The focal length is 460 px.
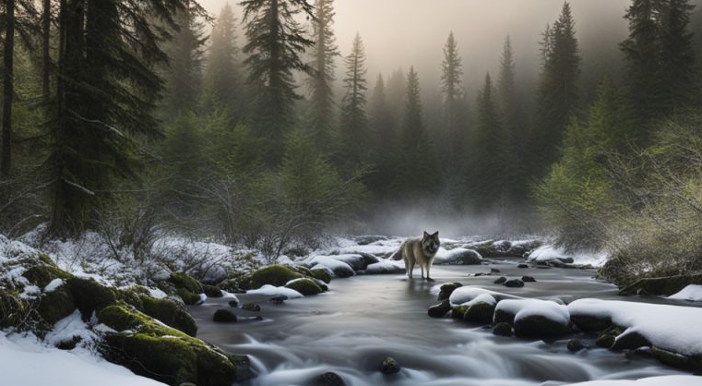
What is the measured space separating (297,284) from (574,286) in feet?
27.2

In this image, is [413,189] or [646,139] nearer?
[646,139]

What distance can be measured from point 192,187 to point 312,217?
545 centimetres

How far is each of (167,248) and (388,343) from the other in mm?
6641

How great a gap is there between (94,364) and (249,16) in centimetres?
2950

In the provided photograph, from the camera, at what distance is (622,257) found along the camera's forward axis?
1442cm

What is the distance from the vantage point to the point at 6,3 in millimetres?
11757

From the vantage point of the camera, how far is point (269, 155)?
31.9 metres

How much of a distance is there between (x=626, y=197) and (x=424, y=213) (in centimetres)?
3687

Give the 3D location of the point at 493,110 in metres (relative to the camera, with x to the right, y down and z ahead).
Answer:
(16.52, -9.57, 53.69)

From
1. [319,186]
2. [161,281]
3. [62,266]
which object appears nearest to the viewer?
[62,266]

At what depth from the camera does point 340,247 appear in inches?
1034

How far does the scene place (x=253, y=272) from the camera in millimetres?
13833

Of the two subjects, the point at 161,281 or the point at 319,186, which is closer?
the point at 161,281

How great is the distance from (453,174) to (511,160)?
11.9 metres

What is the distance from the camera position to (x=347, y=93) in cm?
5245

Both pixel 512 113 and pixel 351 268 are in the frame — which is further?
pixel 512 113

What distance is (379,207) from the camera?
163 feet

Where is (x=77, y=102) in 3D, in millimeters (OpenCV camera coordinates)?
(-6071, -2020, 10513)

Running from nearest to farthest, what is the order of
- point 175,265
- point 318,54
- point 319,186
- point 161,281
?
point 161,281, point 175,265, point 319,186, point 318,54

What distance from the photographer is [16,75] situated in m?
13.8

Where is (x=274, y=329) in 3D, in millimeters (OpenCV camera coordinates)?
(-1427, 2550, 8703)

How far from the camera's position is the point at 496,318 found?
8941mm
